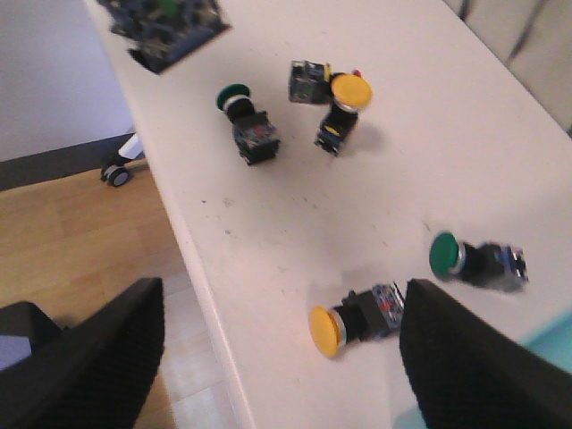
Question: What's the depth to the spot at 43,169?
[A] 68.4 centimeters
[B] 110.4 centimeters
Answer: [B]

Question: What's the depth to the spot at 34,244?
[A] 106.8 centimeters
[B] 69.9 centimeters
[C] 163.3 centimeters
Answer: [A]

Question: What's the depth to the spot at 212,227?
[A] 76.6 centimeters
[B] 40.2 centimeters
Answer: [B]

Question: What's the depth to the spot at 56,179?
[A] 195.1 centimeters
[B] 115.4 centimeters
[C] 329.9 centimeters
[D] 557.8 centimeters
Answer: [B]

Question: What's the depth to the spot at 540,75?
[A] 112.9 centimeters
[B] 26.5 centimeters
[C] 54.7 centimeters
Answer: [C]

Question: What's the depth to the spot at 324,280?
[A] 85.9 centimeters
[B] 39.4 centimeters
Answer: [B]

